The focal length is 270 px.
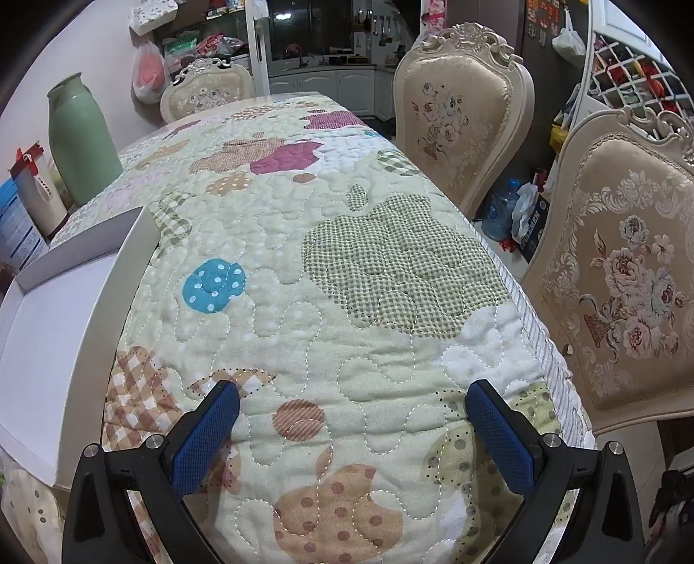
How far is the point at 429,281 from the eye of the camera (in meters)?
0.144

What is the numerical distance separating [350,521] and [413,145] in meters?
0.824

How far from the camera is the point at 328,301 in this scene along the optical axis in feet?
0.453

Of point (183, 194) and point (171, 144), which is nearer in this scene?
point (183, 194)

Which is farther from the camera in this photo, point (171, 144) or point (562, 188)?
point (171, 144)

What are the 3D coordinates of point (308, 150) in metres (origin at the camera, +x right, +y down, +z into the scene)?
(-0.046, -0.175, 0.259)

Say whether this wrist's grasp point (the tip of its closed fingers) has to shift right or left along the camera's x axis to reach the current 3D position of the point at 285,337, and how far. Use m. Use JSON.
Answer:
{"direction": "left", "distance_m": 0.032}

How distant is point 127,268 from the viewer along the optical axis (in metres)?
0.135

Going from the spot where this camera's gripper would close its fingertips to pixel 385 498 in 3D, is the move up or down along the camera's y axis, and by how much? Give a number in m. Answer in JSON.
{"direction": "down", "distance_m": 0.037}

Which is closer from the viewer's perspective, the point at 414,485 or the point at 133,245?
the point at 414,485

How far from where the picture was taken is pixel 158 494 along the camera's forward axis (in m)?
0.042

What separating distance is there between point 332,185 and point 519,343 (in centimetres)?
18.3

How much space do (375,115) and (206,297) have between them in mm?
3412

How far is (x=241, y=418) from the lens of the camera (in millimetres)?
103

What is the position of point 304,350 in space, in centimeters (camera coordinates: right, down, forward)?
(-2.1, 2.0, 12.3)

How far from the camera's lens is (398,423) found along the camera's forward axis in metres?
0.102

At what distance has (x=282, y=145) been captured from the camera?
27.6 centimetres

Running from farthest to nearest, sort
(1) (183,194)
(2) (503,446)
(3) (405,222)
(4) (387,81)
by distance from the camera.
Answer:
(4) (387,81), (1) (183,194), (3) (405,222), (2) (503,446)

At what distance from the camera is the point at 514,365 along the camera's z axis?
0.112 metres

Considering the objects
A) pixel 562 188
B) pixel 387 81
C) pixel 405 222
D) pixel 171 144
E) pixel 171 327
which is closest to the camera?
pixel 171 327

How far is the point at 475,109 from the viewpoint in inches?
16.22

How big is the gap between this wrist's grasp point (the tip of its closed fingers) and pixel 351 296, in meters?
0.044

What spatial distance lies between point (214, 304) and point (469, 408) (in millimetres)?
141

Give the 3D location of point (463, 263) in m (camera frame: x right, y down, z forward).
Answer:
(0.070, -0.027, 0.151)

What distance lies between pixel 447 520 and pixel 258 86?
1747 millimetres

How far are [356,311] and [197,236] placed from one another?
0.140 metres

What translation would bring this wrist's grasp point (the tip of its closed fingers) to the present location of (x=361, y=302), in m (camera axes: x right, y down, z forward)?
(0.005, -0.039, 0.008)
